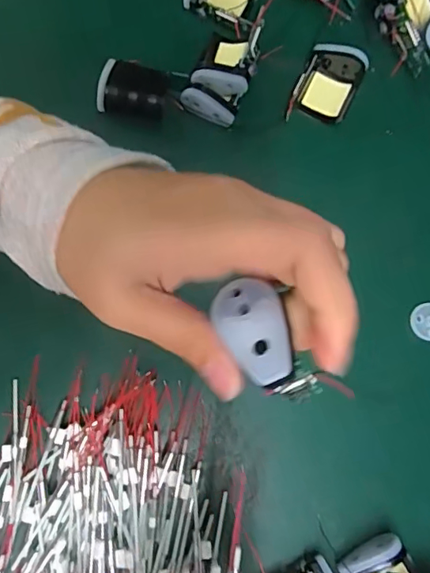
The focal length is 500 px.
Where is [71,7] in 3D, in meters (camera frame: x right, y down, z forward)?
(-0.099, -0.191, 0.331)

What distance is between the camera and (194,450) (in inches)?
11.03

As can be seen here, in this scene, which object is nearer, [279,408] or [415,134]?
[279,408]

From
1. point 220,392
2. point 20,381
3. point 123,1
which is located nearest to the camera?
point 220,392

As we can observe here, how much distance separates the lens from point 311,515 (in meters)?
0.287

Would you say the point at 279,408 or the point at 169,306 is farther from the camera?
the point at 279,408

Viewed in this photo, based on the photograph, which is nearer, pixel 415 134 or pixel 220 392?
pixel 220 392

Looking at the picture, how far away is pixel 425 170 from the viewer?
33.0 cm

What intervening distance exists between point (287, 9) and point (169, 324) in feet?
0.870

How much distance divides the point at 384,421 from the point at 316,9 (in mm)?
268

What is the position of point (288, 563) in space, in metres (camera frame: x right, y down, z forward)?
(0.039, 0.153, 0.277)

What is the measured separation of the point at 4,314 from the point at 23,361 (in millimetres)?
30

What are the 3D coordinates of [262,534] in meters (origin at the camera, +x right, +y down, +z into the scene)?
(0.025, 0.140, 0.281)

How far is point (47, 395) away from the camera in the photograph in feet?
0.910

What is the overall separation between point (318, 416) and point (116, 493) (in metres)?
0.124

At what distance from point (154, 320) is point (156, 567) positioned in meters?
0.172

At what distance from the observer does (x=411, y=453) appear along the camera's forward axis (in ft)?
0.988

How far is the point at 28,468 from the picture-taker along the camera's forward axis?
0.879ft

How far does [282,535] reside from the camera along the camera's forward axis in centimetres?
28.2

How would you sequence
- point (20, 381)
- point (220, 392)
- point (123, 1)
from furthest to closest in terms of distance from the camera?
1. point (123, 1)
2. point (20, 381)
3. point (220, 392)

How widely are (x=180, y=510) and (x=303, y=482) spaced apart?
7.2 cm

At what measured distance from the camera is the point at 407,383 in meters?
0.306

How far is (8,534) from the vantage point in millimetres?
259
